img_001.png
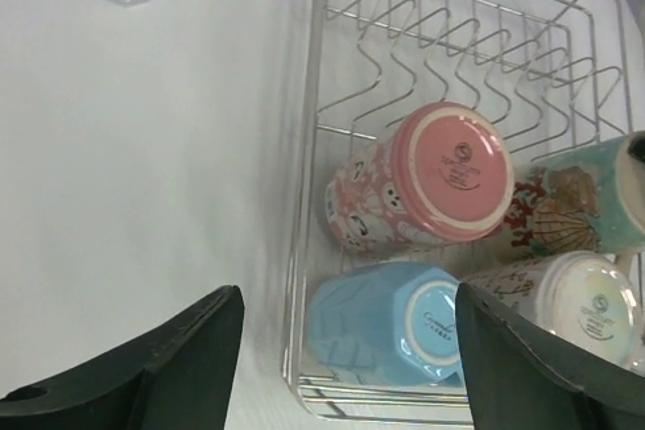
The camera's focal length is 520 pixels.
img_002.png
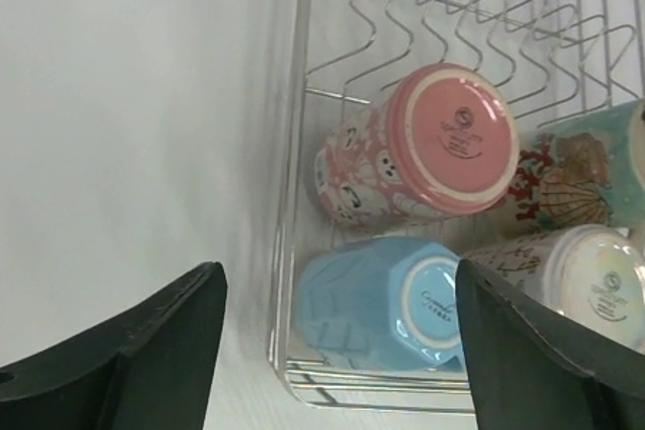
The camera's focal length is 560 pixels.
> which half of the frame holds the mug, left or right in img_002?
Right
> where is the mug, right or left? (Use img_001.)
Right
